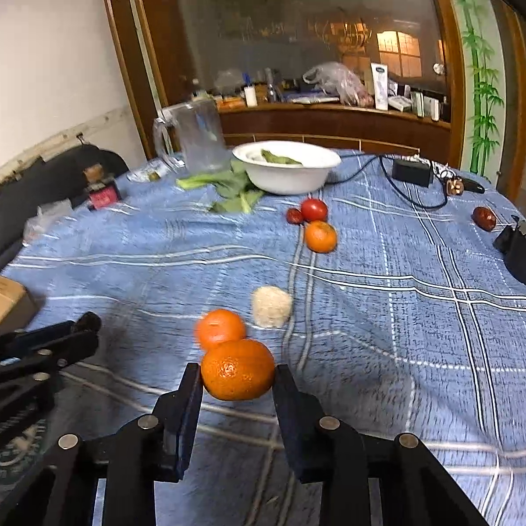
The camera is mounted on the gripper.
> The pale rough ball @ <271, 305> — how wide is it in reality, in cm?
3 centimetres.
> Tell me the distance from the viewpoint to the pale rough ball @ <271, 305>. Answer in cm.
19 centimetres.
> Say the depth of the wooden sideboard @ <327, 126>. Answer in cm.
70 centimetres.
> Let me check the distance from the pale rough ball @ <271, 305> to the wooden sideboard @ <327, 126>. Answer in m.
0.81 metres.
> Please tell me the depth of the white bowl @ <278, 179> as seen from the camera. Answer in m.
0.32 metres.
